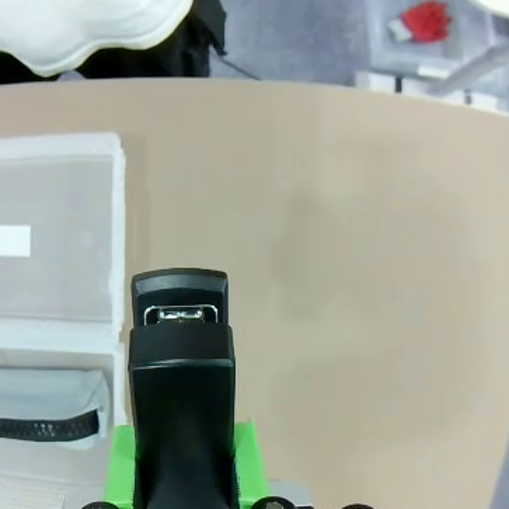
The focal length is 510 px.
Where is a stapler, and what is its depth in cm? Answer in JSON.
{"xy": [180, 429], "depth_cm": 12.3}
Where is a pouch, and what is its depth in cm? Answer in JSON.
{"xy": [17, 403], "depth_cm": 56.9}
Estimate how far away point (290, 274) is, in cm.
54.4
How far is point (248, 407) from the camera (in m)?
0.57
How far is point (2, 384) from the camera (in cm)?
58.1
